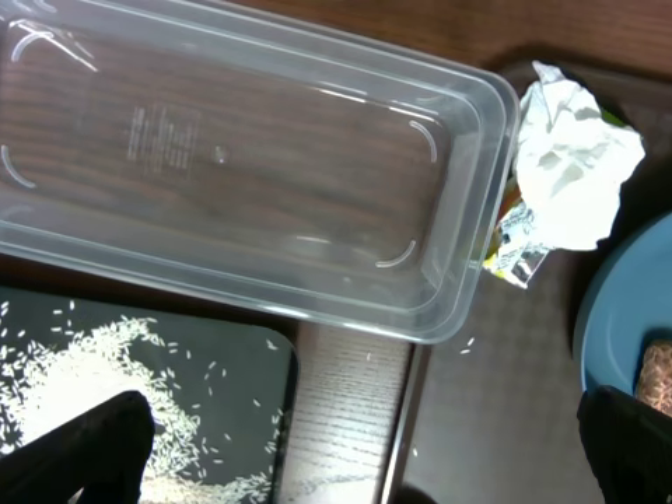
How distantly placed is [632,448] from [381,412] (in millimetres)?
273

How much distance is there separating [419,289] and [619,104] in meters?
0.18

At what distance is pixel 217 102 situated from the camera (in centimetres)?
30.5

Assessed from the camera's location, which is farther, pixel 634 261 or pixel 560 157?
pixel 634 261

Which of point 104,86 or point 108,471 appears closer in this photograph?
point 108,471

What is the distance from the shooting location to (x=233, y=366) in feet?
1.09

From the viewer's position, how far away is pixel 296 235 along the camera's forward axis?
0.32 meters

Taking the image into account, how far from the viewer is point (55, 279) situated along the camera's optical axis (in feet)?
1.10

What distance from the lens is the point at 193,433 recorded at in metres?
0.34

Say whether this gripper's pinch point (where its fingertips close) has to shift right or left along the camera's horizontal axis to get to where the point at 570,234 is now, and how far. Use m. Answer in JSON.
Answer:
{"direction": "right", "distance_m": 0.140}

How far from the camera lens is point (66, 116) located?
0.31m

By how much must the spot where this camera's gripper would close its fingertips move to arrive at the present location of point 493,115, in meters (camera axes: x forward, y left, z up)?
(0.118, -0.070, 0.099)

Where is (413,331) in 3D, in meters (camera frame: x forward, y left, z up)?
(0.222, -0.038, -0.039)

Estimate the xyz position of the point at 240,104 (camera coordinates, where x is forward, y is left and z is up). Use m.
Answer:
(0.304, 0.063, 0.097)

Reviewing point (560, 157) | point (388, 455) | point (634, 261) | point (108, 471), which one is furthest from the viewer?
point (388, 455)

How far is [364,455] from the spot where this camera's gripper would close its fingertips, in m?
0.27

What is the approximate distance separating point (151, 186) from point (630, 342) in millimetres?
353

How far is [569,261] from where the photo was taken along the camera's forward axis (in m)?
0.31

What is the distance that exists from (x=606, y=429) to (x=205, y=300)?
285 mm

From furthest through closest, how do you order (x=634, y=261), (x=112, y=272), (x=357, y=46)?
(x=634, y=261) → (x=112, y=272) → (x=357, y=46)

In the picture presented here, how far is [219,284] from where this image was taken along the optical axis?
24.2 cm

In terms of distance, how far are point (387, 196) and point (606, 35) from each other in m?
0.18

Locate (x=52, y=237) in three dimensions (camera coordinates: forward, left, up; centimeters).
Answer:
(25.0, 15.0, 0.8)

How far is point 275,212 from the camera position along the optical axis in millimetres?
314

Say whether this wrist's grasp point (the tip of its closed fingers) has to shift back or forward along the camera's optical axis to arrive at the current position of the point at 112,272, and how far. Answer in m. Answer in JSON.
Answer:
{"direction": "forward", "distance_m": 0.142}

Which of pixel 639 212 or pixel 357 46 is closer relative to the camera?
pixel 357 46

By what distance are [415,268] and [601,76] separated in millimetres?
177
